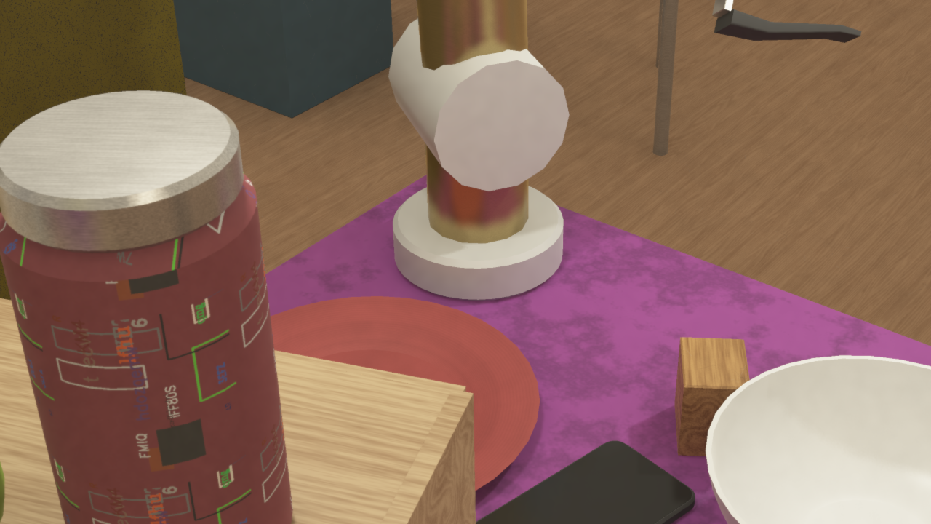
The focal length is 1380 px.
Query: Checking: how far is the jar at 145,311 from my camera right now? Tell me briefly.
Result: Maybe 13.1 inches.
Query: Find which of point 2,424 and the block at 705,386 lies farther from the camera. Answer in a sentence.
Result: It would be the block at 705,386.
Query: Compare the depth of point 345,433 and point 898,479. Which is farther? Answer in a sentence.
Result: It would be point 898,479.
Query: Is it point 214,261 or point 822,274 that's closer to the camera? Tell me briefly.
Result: point 214,261
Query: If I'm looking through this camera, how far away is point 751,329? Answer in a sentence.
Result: The camera is 38.0 inches from point 751,329.
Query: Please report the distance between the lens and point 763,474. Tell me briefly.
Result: About 31.9 inches.
